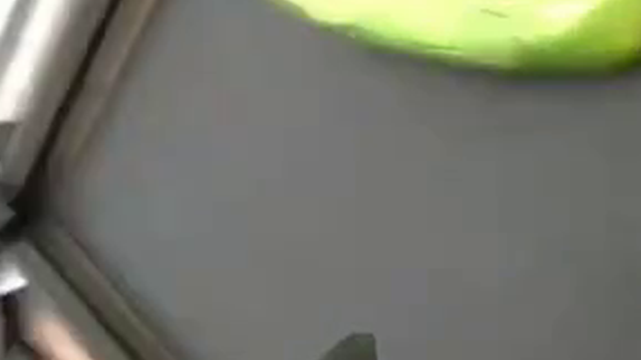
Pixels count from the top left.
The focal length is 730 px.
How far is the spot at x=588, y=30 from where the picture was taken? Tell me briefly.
Roughly 21.6 centimeters from the viewpoint.

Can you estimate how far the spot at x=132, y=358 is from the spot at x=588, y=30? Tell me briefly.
Approximately 27.6 centimeters.

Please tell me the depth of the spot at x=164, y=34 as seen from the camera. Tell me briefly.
Maybe 36.7 centimeters.

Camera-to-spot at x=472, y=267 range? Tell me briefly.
28.1 centimeters from the camera.

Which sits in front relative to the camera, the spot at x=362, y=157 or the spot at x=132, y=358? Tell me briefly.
Looks like the spot at x=362, y=157.

